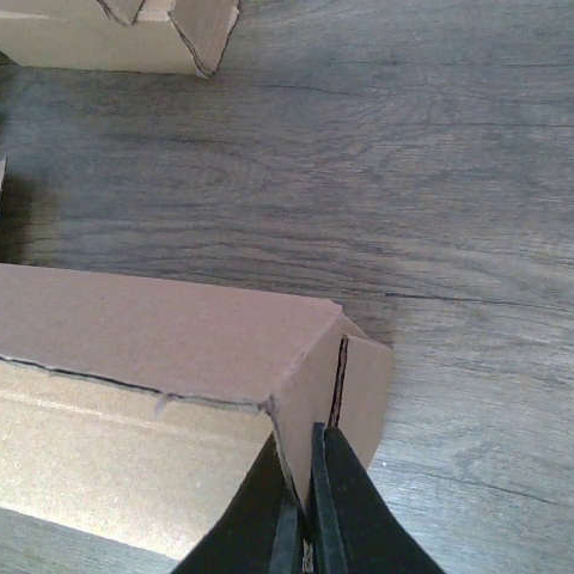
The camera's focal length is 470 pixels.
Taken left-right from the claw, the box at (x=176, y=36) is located 0.084 m left.
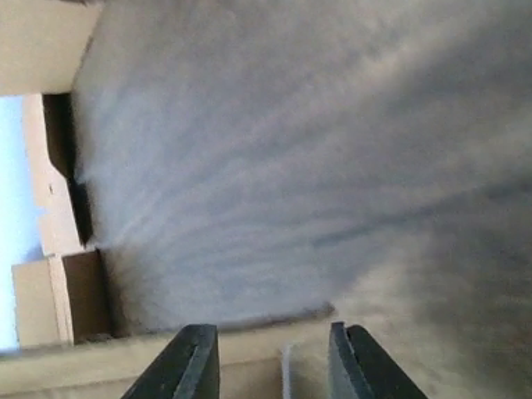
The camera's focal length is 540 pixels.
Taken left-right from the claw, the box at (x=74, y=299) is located 0.142 m left.
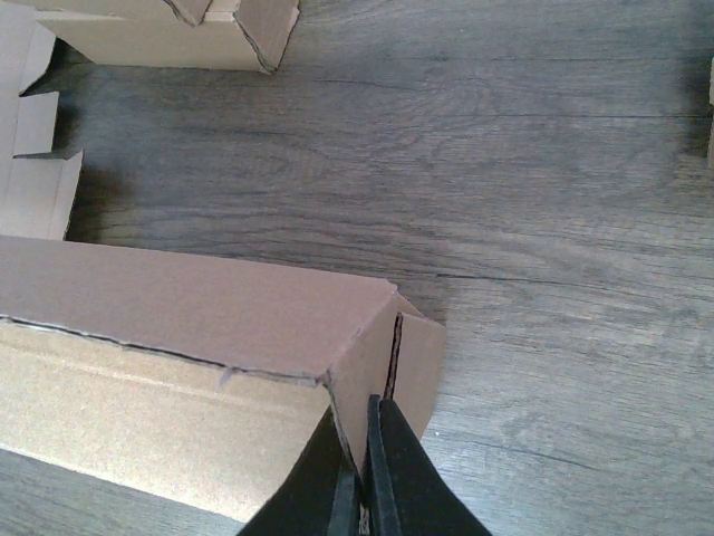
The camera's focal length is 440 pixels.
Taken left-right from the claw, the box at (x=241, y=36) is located 0.084 m left.
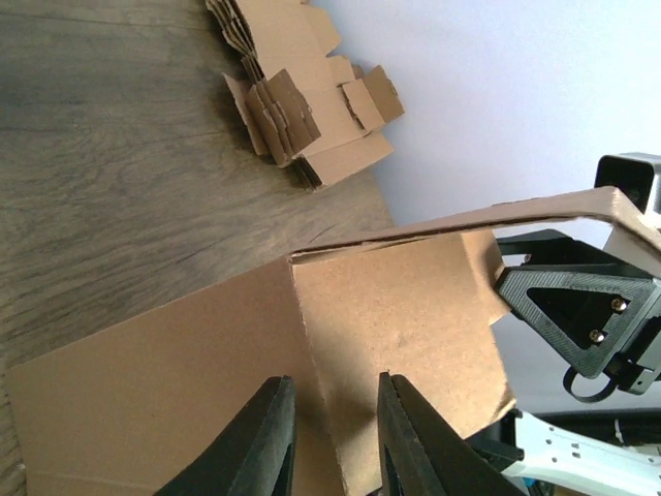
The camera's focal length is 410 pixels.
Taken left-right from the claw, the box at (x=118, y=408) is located 0.086 m left.
